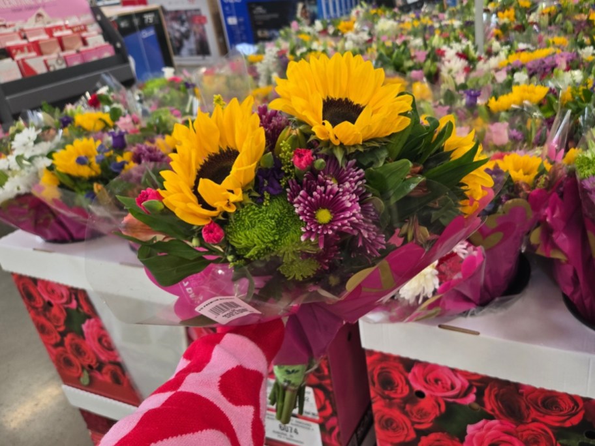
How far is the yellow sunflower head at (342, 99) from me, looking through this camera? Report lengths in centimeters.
71.7 centimetres or so.
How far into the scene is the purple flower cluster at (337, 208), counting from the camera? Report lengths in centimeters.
Estimated at 67.9 centimetres.
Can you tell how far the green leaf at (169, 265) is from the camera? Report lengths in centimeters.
The green leaf at (169, 265) sits about 72.9 centimetres away.
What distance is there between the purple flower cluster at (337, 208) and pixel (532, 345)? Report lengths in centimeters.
Around 34.0 centimetres.
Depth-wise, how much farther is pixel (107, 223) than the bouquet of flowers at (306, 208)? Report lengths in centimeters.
17.1 centimetres.
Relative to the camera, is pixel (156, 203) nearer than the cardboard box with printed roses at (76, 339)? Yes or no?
yes
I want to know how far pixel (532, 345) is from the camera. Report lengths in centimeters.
89.1 centimetres or so.
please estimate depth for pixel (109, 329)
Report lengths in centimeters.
132.1 centimetres from the camera.
